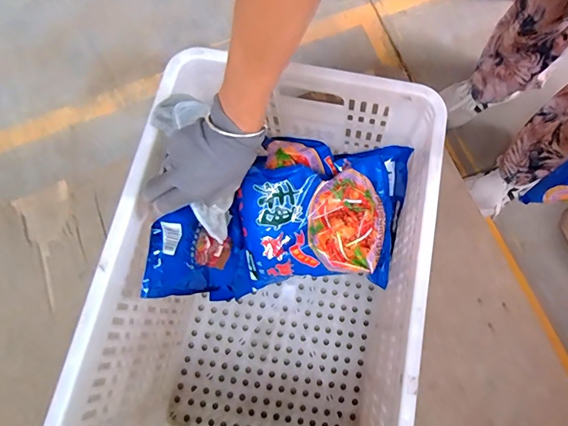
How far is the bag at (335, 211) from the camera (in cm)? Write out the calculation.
Edge pixels: (234, 203), (403, 203)
Physical span ≈ 27.1 cm
Span in pixels = 403 − 234 = 169 px
Focal length ≈ 390 px
Distance from the camera = focal length × physical span ÷ span in pixels = 390 × 27.1 ÷ 169 = 62.5 cm
